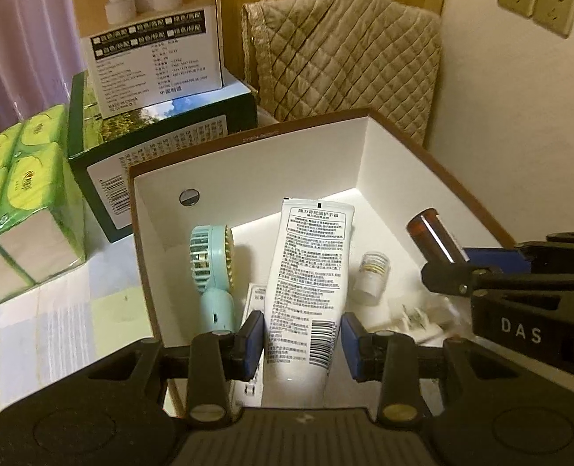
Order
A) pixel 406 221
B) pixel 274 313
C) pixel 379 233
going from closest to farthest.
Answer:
1. pixel 274 313
2. pixel 406 221
3. pixel 379 233

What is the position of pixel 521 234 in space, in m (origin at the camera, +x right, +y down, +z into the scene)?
(0.529, 0.002, 0.605)

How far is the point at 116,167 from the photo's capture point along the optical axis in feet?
0.941

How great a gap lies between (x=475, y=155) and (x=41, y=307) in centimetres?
85.2

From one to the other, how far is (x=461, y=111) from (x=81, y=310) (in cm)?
80.4

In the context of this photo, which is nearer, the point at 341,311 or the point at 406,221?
the point at 341,311

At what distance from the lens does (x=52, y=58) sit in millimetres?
874

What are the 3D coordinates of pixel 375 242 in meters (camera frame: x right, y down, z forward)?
(0.095, 0.010, 0.346)

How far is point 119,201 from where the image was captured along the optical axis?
316 mm

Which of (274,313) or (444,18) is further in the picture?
(444,18)

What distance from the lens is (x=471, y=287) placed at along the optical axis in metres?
0.145

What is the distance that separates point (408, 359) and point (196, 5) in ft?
1.019

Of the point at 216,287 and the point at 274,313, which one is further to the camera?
the point at 216,287

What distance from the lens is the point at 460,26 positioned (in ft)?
1.779

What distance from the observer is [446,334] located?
0.763 feet

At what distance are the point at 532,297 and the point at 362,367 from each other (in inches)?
2.93

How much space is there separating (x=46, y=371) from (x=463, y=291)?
0.362m

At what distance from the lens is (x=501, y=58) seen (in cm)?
49.3

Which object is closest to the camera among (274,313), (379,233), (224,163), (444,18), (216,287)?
(274,313)

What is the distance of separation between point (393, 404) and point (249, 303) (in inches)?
8.44

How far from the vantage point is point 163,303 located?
20.6 centimetres

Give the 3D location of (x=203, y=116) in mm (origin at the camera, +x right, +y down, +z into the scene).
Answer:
(-83, -115, 304)

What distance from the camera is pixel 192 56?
0.911ft
